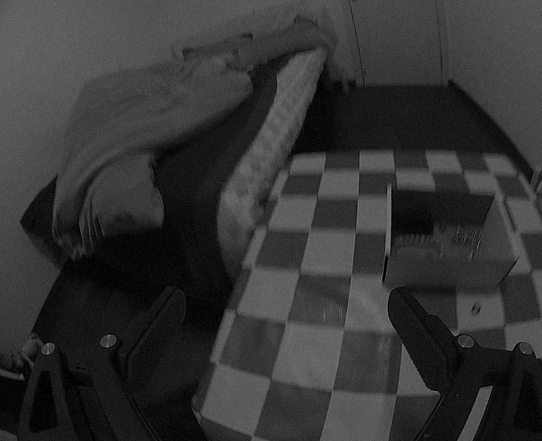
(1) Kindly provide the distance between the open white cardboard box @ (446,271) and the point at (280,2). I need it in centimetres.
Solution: That's roughly 234.6 centimeters.
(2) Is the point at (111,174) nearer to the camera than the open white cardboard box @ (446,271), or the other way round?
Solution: It looks like the open white cardboard box @ (446,271) is nearer.
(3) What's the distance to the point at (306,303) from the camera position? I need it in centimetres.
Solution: The depth is 31.8 centimeters.
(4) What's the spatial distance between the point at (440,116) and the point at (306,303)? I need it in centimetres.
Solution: Around 172.4 centimeters.
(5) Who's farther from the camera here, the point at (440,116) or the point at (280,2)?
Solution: The farther one is the point at (280,2).
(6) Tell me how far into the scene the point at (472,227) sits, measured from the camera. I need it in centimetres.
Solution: About 30.2 centimeters.
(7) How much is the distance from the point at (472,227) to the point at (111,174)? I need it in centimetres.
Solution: About 72.3 centimeters apart.
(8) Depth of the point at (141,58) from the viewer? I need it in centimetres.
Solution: Depth: 178.7 centimeters.
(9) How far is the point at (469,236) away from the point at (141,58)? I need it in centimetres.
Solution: Best guess: 268.0 centimeters.
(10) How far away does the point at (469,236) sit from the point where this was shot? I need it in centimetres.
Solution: 29.4 centimeters from the camera.
